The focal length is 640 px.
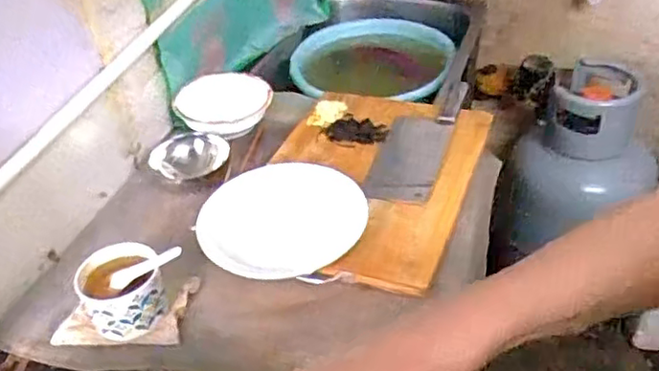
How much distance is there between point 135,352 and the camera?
2.259 feet

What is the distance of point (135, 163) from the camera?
0.967 metres

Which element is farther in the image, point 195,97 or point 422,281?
point 195,97

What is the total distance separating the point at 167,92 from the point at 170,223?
0.229 metres

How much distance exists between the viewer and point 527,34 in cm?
160.4

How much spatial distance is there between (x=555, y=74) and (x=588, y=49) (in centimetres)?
30.3

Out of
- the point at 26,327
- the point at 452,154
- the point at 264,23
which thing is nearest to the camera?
the point at 26,327

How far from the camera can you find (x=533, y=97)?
4.681 ft

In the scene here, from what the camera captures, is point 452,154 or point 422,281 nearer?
point 422,281

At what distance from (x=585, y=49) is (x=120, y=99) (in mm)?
1260

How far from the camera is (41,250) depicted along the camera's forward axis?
0.802 metres

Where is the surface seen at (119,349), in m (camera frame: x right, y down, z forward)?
(-0.228, 0.178, 0.694)

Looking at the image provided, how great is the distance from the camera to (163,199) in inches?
34.72

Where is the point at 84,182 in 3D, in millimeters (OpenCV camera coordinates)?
(-336, -5, 877)

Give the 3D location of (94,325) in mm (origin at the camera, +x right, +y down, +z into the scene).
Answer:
(-260, 155, 708)

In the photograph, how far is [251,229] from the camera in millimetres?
767

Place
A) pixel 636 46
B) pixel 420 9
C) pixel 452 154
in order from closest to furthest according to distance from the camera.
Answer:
1. pixel 452 154
2. pixel 420 9
3. pixel 636 46

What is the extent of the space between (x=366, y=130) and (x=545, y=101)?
0.611 m

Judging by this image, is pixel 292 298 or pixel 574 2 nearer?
pixel 292 298

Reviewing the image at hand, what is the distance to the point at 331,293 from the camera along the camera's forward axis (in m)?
0.731

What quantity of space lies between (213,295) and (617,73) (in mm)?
1067

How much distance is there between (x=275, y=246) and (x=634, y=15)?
1210mm

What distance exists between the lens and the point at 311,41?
1.459 metres
